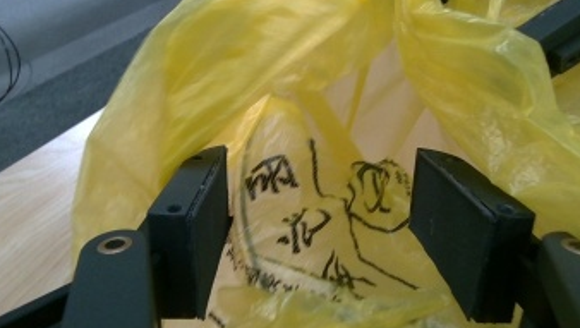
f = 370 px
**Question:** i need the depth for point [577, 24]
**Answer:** 89 millimetres.

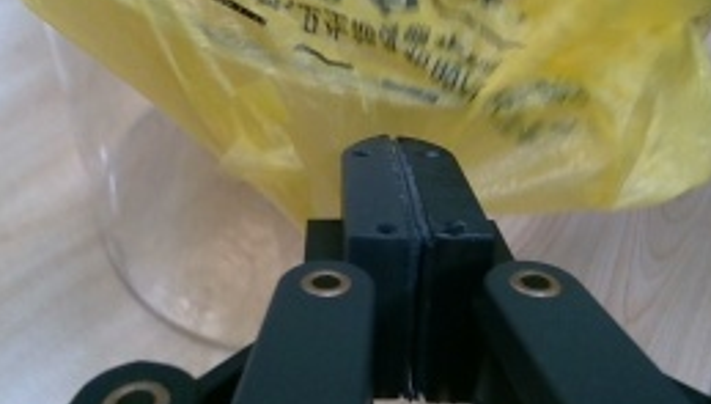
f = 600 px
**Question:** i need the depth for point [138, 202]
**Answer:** 246 millimetres.

